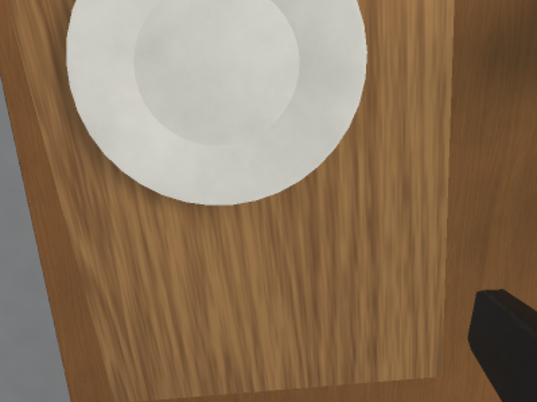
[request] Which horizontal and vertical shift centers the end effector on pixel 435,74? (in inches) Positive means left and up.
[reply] -6.5, 0.0
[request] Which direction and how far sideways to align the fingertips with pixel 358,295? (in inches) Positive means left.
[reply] -5.0
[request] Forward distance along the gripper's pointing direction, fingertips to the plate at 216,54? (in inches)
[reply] 10.8
